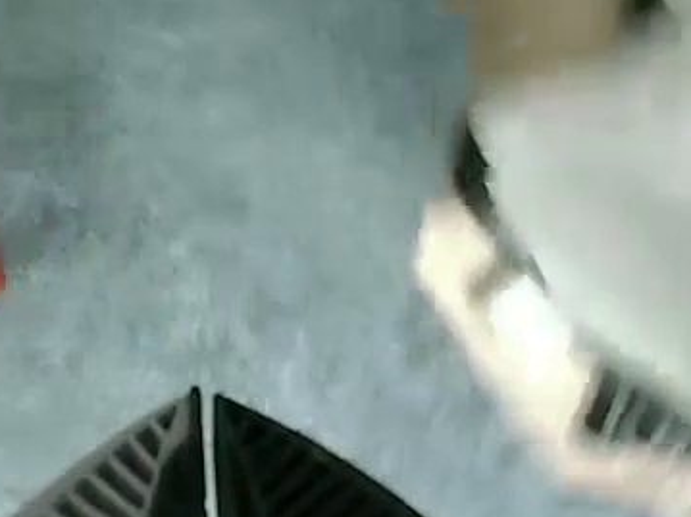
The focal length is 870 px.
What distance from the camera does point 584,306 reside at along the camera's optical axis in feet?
0.601

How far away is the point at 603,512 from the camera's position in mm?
204

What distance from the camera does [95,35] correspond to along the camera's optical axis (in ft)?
0.472

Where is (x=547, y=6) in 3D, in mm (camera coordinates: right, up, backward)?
(37, 46, -165)

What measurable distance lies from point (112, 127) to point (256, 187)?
2.7cm

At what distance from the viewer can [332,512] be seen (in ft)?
0.320

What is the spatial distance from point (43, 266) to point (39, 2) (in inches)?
1.73

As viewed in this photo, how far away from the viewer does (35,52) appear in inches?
5.57

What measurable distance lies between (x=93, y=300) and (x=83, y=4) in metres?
0.051

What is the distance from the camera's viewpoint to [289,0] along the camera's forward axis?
152 millimetres

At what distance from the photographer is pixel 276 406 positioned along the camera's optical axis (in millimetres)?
171

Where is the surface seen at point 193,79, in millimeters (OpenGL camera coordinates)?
(-26, 31, -150)

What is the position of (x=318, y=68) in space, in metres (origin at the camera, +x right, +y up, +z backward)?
(-0.005, 0.034, -0.156)

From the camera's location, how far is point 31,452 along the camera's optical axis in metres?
0.158

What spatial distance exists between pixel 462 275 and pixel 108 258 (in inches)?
2.72

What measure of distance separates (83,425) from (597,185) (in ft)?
0.357

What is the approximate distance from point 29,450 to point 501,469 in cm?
9.9

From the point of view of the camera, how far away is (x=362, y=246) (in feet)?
0.549
